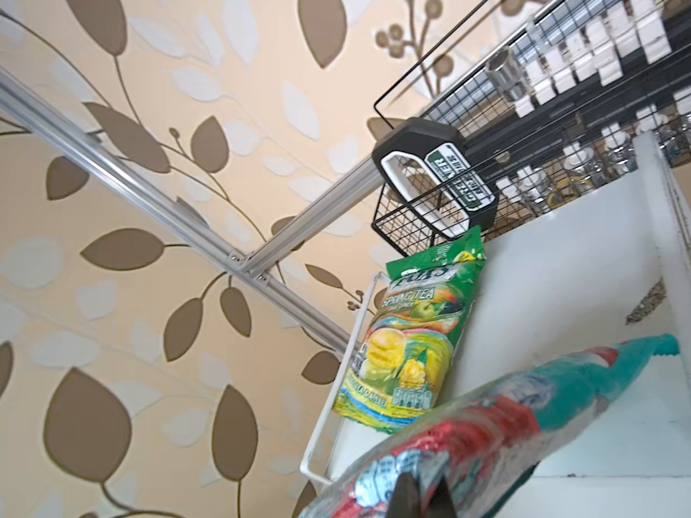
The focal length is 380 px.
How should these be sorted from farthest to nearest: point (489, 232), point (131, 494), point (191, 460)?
point (191, 460), point (131, 494), point (489, 232)

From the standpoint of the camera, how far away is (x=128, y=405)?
65.5 cm

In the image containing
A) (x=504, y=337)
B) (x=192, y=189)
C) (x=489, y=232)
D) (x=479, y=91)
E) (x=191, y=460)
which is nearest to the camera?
(x=504, y=337)

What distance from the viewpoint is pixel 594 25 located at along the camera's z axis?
0.217m

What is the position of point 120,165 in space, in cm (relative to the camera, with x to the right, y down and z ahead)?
(-37.7, -15.0, 75.6)

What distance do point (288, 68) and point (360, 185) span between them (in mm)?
160

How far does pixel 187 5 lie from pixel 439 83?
1.022ft

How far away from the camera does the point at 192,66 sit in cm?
56.2

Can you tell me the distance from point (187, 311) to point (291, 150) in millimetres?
356

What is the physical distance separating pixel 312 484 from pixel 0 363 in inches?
20.05

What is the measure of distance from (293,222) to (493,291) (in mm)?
432

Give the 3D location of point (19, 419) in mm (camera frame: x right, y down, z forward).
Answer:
(-417, 201, 589)

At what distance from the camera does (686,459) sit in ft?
0.424

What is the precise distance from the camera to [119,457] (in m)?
0.626

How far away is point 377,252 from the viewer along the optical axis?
2.205ft

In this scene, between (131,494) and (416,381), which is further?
(131,494)

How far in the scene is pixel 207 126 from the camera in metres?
0.623

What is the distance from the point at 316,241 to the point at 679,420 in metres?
0.611

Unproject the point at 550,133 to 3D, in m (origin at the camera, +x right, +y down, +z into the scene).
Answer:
(0.156, -0.089, 0.266)

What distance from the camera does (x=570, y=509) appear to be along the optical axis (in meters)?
0.298

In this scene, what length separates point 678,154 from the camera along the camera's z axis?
0.235 metres

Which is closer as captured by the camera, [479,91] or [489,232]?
[489,232]
